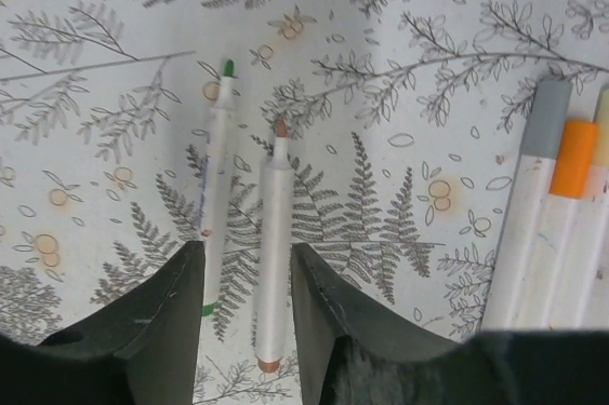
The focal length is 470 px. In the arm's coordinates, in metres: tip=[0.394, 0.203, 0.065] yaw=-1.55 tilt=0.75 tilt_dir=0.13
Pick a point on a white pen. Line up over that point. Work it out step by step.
White pen: pixel (540, 143)
Where the gripper would land: (263, 219)
Gap right in the image ≈ 0.113 m
Gap up in the image ≈ 0.033 m
Image right, in the arm's axes = (cos(yaw), sin(yaw)) = (cos(-1.55), sin(-1.55)) = (0.021, -1.000)
Image up, in the arm's axes = (-sin(yaw), cos(yaw)) = (1.000, 0.021)
Move = gap right × image right + gap up × image up = 0.113 × (0.021, -1.000) + 0.033 × (1.000, 0.021) = (0.035, -0.112) m
New position = tip + move = (0.394, 0.203) + (0.035, -0.112) = (0.429, 0.091) m
Distance to move = √(0.035² + (-0.112)²) = 0.117 m
Lined up before the move (within 0.02 m)? 0.117 ≥ 0.02, so no
